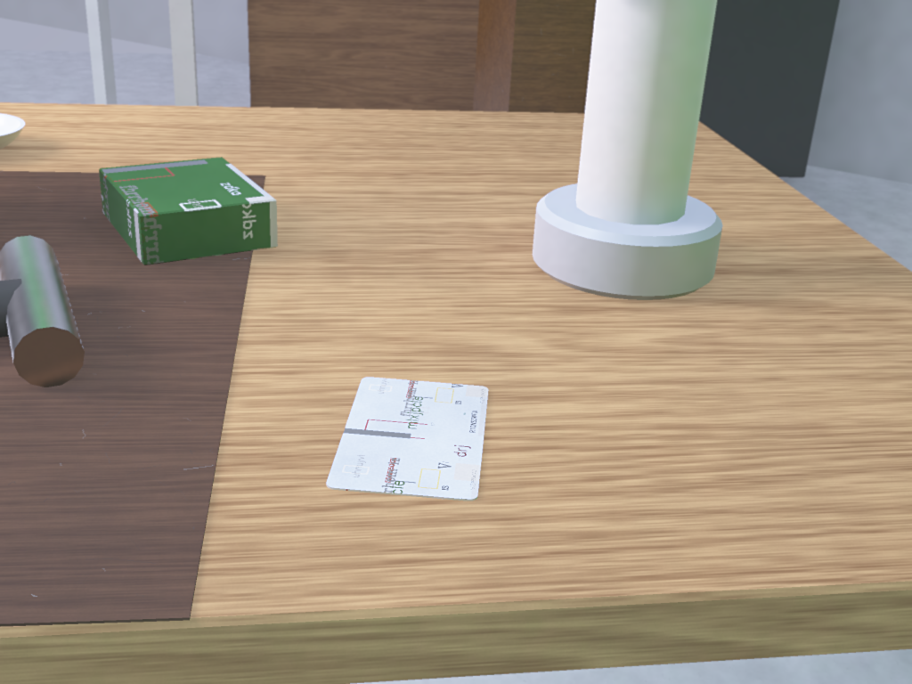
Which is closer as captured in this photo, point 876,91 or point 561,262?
point 561,262

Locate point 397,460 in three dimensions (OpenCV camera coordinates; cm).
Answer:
(-2.2, 4.4, 38.9)

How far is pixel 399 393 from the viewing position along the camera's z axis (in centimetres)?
43.7

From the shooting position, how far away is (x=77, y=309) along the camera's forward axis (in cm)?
49.5

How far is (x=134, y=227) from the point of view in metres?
0.55

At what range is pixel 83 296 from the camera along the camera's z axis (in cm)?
50.9

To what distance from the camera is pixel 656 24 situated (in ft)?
1.64

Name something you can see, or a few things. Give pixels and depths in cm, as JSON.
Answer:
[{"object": "box", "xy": [187, 209], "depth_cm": 54.8}, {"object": "hammer", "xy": [37, 313], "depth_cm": 42.6}]

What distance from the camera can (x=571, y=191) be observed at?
1.935ft

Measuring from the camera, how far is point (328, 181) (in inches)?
27.66

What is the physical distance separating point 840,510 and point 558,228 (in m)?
0.22

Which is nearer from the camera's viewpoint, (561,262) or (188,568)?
(188,568)

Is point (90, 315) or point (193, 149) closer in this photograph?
point (90, 315)

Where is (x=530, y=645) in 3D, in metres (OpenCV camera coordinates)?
(0.023, 0.094, 0.327)

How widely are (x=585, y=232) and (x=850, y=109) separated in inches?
129.68

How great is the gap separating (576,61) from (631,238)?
1695 millimetres

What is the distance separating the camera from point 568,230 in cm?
54.0

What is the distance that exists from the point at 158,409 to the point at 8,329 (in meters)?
0.08
